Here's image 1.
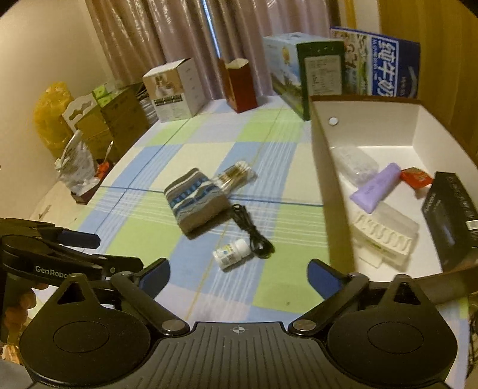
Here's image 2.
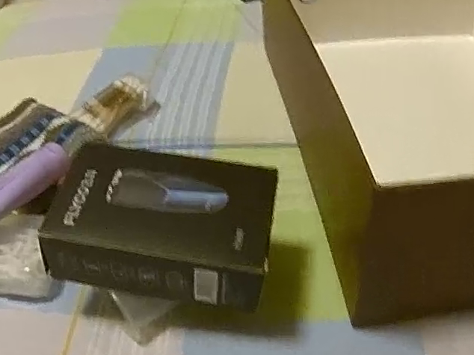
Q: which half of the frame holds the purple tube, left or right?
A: left
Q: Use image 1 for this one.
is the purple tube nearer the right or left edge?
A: right
